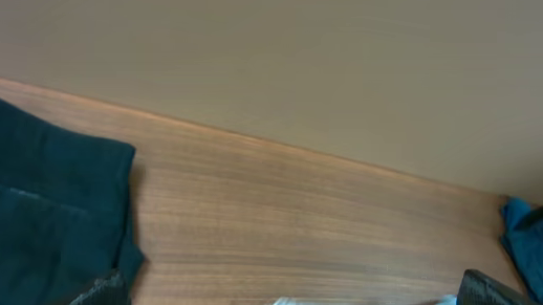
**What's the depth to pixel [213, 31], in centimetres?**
44.6

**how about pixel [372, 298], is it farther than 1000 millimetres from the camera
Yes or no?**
no

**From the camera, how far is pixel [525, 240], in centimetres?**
68.1

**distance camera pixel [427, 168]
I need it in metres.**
0.701

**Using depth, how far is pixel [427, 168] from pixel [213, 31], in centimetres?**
51.4

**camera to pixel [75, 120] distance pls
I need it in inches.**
19.8

